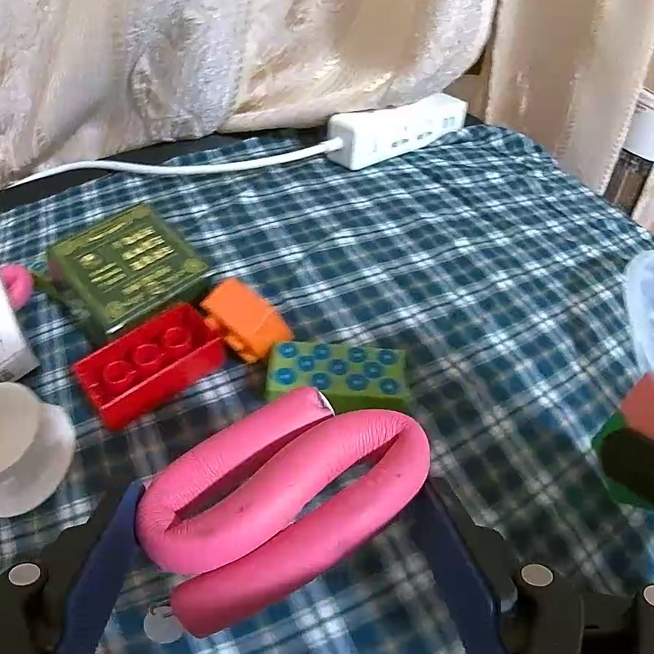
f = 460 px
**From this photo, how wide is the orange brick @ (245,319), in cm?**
2.6cm

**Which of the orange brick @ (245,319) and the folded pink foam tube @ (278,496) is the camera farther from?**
The orange brick

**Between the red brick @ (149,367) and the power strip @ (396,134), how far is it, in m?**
0.316m

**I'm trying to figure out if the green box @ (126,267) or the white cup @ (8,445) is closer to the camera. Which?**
The white cup

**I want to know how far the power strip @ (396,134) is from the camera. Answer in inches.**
14.5in

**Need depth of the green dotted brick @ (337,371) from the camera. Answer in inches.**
7.9in

